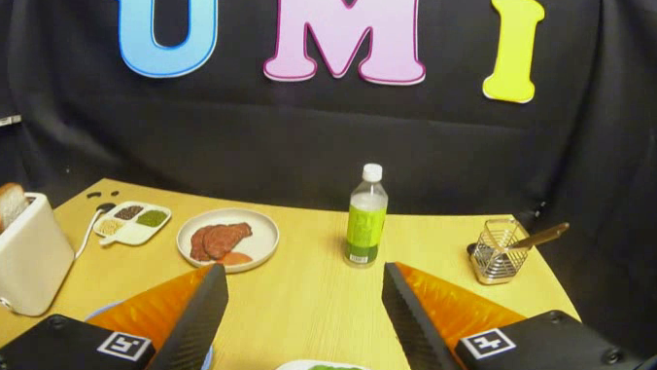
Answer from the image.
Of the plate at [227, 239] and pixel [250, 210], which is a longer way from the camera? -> pixel [250, 210]
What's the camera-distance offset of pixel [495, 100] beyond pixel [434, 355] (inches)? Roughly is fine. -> about 22 in
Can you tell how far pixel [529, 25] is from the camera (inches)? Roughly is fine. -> about 21 in
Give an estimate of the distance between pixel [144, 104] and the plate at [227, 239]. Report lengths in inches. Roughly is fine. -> about 18 in
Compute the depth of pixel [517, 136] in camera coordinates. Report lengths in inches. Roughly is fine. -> about 27 in
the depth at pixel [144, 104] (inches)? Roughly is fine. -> about 27 in
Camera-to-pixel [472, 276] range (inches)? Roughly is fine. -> about 21 in
